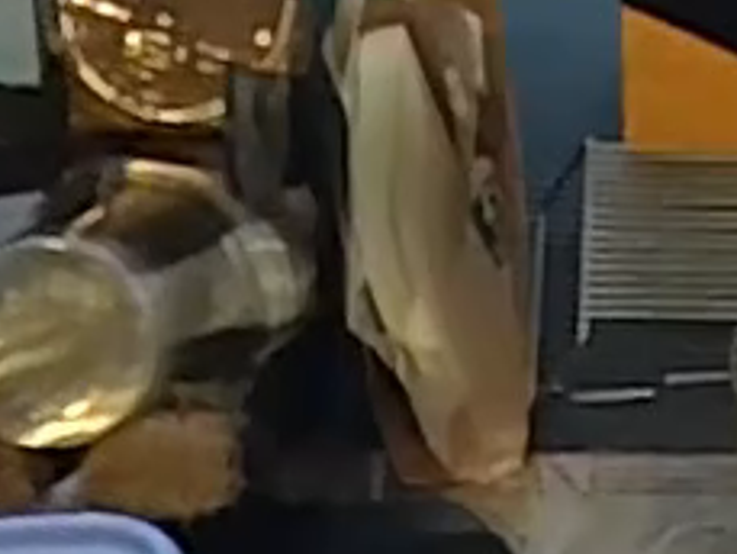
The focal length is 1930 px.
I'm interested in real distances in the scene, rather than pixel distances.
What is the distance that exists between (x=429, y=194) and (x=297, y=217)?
0.049m

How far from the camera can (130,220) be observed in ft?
2.063

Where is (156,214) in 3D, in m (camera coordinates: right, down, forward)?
(-0.068, -0.020, 0.632)

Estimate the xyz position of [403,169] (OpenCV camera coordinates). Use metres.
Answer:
(0.013, -0.039, 0.707)

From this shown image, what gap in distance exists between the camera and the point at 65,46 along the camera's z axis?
2.363 ft

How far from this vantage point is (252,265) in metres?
0.634

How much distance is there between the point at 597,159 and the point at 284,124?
0.423 ft

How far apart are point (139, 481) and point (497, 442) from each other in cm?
18.3

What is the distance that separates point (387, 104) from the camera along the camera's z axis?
0.706 meters

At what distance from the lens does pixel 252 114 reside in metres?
0.704

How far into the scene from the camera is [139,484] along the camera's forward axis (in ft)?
1.832

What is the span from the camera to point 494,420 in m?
0.703

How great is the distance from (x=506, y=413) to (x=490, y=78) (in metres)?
0.123

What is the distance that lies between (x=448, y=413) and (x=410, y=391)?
1.8 centimetres

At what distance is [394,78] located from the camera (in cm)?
71.3

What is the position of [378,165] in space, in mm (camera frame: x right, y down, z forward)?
(4, -40, 698)

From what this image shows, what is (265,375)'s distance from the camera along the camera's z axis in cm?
70.7

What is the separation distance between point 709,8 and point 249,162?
7.75 inches
